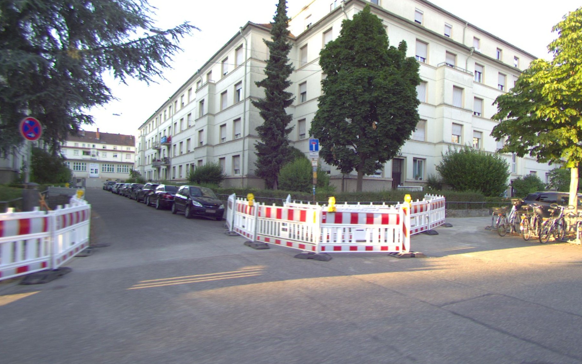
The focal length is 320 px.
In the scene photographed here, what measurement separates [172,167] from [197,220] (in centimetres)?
3534

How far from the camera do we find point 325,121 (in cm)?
1537

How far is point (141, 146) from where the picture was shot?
66.5 meters

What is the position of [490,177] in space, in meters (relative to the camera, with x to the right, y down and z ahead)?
(13.87, -0.27, 21.92)

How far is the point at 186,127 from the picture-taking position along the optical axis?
39.2 metres

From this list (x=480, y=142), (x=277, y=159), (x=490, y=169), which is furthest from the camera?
(x=480, y=142)

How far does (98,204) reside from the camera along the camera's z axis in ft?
68.9

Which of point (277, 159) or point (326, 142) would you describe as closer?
point (326, 142)

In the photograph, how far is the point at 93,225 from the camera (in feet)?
38.1

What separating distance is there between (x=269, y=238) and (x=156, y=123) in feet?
178

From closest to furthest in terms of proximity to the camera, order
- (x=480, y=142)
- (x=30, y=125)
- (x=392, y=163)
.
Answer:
(x=30, y=125), (x=392, y=163), (x=480, y=142)

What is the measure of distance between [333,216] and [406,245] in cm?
198

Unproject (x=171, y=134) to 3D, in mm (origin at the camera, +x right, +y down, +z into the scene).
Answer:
(-17349, -6680, 45920)

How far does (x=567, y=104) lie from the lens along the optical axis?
34.4ft

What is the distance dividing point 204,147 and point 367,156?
19.7 metres

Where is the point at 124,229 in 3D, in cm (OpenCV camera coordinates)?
(-560, 153, 1061)

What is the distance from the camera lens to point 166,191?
58.3ft

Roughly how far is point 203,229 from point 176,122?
121 feet

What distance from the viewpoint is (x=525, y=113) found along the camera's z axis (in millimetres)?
10873

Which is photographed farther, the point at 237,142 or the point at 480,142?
the point at 480,142

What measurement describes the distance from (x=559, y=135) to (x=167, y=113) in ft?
158

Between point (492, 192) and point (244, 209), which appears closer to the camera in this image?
point (244, 209)

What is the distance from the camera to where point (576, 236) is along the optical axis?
28.1 ft
